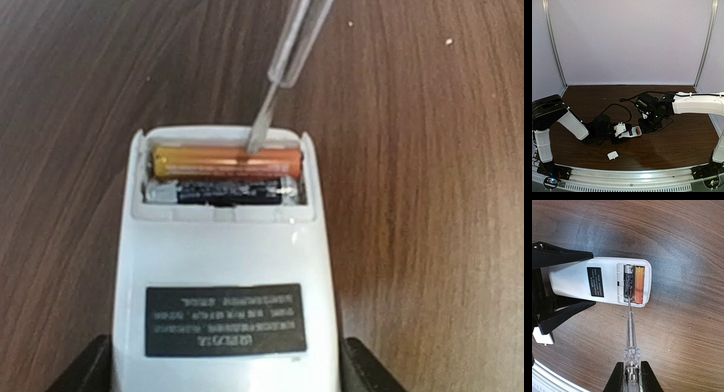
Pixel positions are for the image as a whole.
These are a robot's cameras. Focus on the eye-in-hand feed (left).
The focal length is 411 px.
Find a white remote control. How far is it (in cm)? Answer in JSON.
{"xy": [221, 255], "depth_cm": 9.8}
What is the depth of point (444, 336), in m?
0.090
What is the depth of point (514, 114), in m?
0.116
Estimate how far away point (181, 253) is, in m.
0.098
